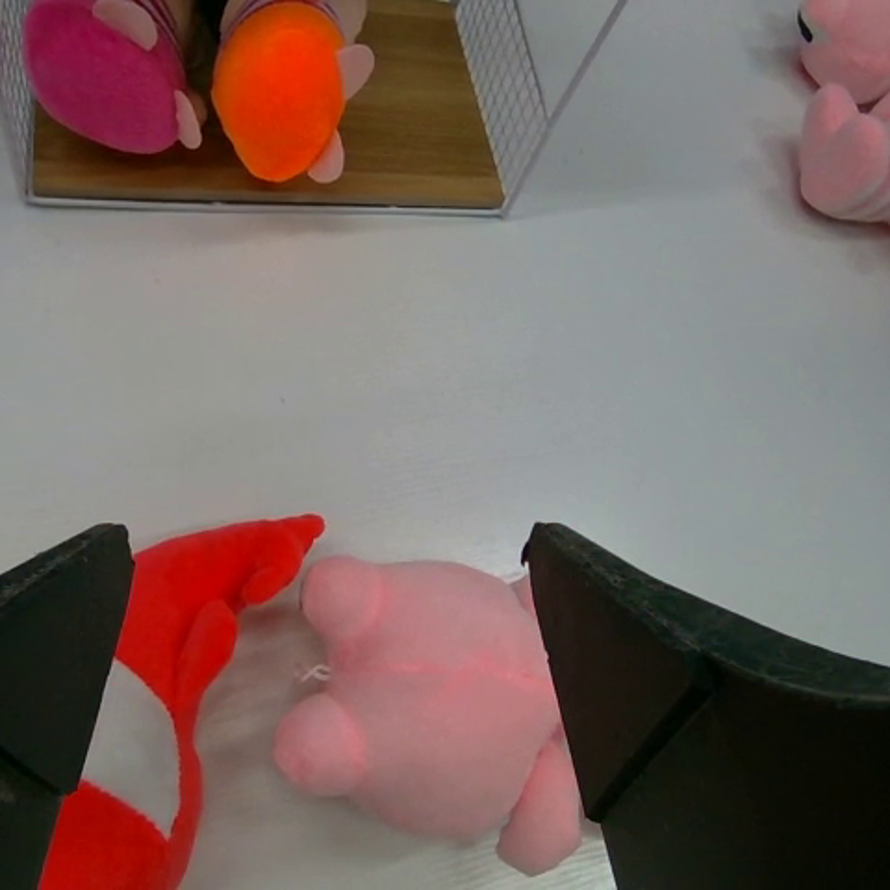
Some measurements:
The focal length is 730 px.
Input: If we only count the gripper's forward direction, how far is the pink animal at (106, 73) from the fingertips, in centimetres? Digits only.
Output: 28
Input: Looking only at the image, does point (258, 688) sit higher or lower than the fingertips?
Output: lower
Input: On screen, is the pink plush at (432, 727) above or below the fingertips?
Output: below
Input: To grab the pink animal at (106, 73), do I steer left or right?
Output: left
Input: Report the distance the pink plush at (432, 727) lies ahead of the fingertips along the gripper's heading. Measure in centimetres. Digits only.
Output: 1
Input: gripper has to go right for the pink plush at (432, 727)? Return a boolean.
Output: true
